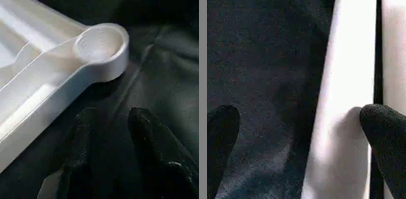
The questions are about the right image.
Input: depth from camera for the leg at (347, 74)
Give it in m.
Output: 0.125 metres
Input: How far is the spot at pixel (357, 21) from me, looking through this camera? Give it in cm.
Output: 14.2 centimetres
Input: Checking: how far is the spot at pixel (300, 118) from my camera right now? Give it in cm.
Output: 17.7 centimetres
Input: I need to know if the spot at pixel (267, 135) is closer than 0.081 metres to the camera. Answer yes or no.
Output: no
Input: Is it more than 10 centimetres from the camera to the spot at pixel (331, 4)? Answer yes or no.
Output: yes
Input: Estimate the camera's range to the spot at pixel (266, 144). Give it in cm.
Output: 16.6 centimetres
